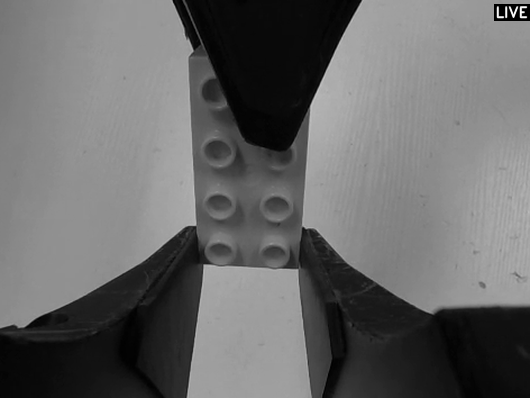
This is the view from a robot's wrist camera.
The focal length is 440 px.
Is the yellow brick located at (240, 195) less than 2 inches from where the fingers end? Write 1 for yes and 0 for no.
1
